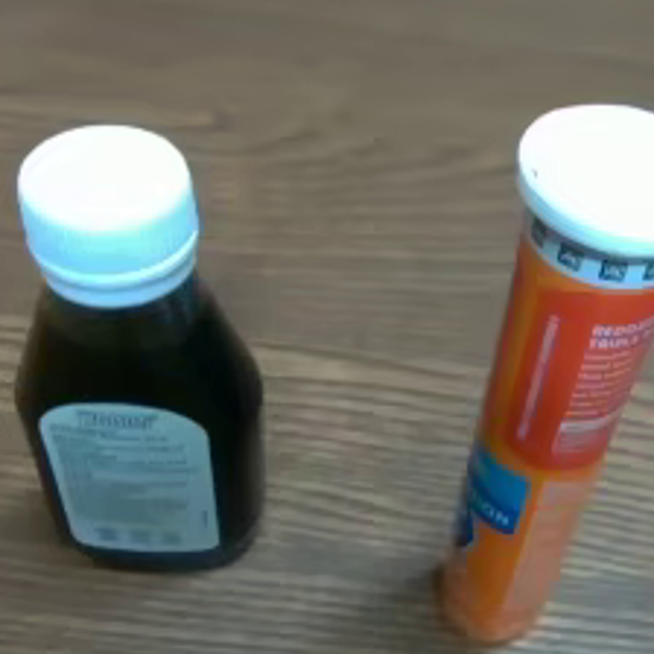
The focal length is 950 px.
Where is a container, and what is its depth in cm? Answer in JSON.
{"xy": [626, 191], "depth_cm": 14.3}
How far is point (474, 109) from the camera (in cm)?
39.8
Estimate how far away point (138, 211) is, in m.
0.163
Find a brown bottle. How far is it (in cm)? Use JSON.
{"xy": [138, 378], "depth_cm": 18.6}
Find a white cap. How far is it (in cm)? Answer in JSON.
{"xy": [106, 188], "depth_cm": 16.5}
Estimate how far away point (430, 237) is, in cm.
33.9
